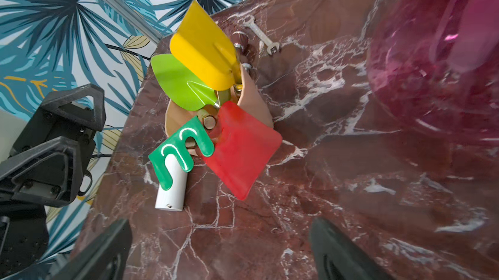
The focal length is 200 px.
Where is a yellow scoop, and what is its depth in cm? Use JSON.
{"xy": [201, 46], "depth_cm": 20.1}
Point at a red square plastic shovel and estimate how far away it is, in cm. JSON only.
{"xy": [247, 142], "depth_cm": 20.0}
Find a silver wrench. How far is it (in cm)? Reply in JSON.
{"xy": [273, 46], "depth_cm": 39.2}
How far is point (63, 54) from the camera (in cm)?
59.3
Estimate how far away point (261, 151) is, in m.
0.20
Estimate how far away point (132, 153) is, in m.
0.56
